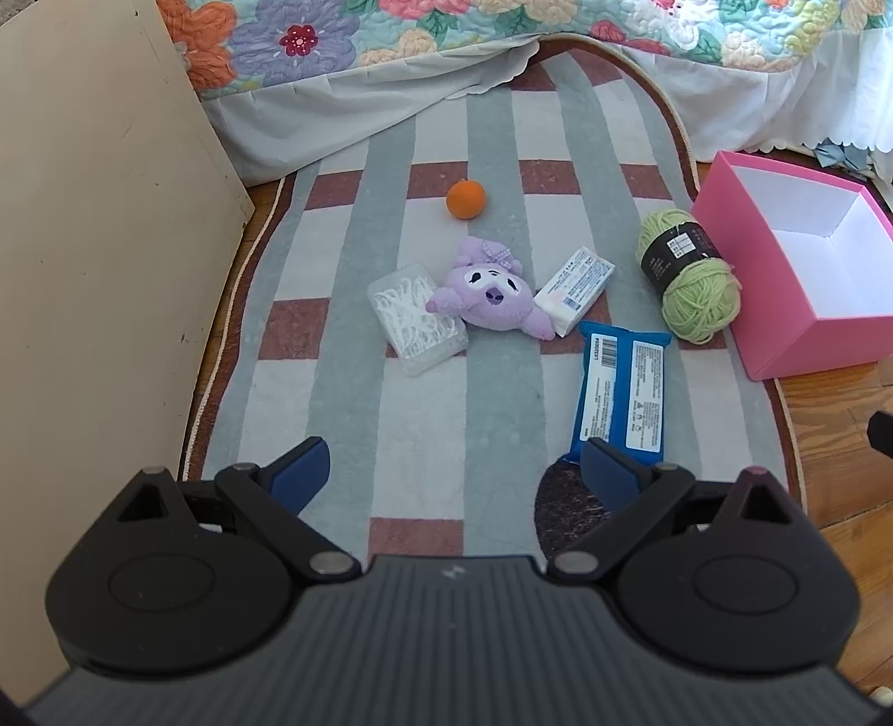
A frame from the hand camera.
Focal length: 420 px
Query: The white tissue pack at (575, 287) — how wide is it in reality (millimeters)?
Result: 44 millimeters
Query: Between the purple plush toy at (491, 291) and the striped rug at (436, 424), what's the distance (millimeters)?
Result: 117 millimeters
